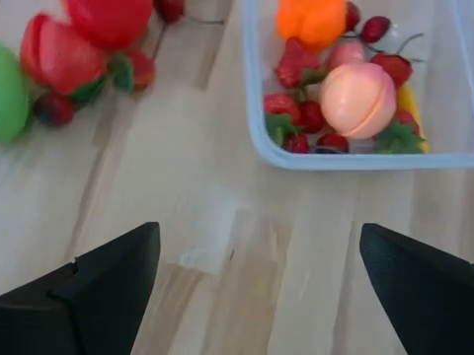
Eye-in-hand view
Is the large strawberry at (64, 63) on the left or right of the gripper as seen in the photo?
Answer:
Left
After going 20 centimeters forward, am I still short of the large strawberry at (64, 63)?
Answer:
No
